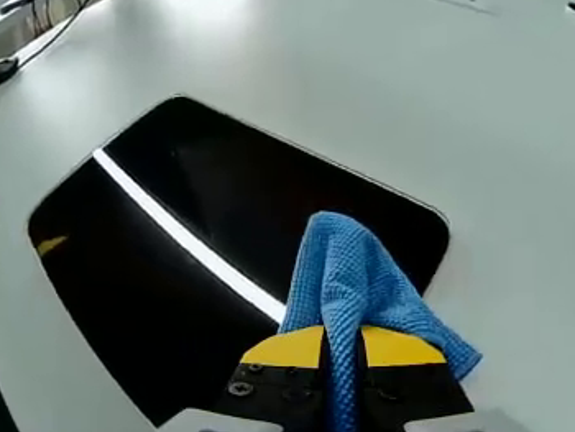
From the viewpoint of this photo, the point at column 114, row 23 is 0.434 m away.
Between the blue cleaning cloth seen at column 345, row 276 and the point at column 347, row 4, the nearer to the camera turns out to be the blue cleaning cloth seen at column 345, row 276.
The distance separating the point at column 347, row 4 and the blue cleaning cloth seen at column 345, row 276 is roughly 0.359 m.
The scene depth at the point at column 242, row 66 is 0.274 m.
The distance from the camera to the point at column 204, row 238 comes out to 0.168 m.
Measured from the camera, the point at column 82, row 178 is 0.211 m away.
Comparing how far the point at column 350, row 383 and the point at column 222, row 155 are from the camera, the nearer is the point at column 350, row 383.
